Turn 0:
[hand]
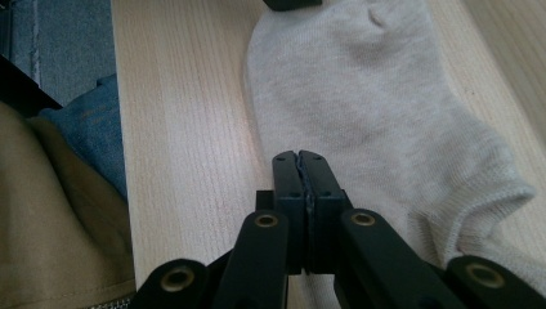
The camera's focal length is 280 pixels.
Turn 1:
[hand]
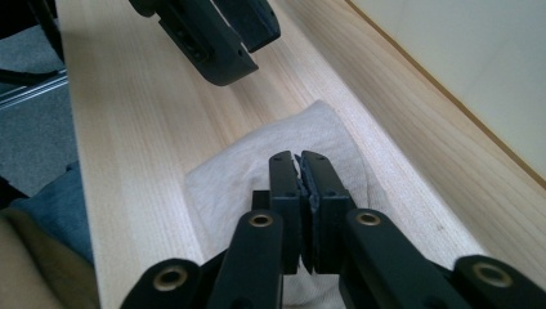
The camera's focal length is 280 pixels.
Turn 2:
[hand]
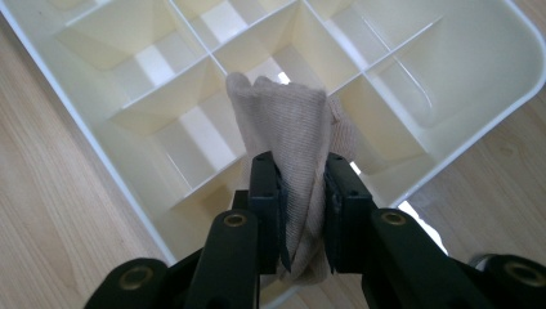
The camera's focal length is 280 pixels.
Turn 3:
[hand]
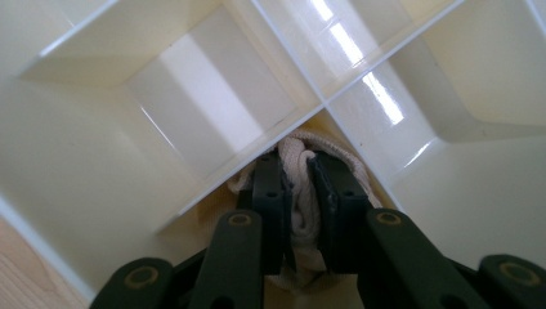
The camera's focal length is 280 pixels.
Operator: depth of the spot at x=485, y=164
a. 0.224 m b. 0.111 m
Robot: b
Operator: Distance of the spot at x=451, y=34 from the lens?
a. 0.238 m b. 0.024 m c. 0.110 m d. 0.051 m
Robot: c
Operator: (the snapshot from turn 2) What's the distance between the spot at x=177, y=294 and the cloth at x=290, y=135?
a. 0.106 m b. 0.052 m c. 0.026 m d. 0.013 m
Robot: b
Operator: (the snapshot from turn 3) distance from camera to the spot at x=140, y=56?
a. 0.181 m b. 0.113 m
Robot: b
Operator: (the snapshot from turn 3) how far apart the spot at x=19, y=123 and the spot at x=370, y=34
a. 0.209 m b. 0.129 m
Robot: b
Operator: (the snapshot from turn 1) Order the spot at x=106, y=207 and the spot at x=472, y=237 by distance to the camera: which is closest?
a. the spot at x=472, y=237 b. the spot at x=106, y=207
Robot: a
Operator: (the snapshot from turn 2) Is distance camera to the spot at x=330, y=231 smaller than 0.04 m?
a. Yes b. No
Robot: b
